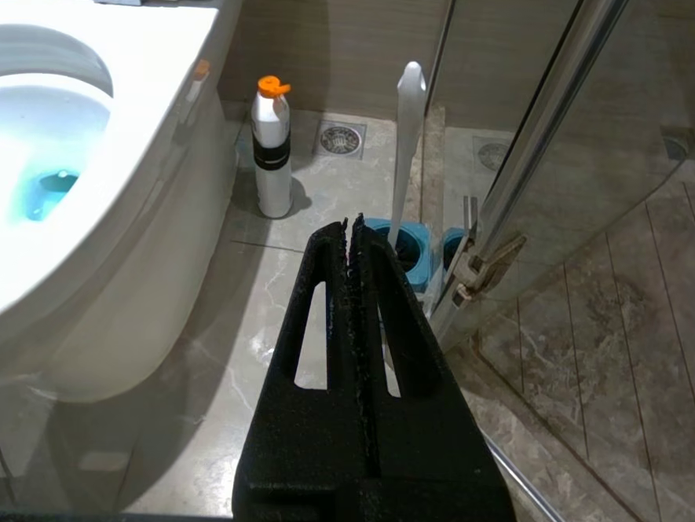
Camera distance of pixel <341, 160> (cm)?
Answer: 100.5 cm
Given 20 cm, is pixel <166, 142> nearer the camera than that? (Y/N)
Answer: N
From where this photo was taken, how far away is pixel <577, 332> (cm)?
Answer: 82.2 cm
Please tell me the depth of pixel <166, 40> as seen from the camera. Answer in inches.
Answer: 21.0 in
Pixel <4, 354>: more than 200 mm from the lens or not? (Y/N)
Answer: Y
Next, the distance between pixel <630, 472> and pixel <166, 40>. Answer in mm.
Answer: 803 mm
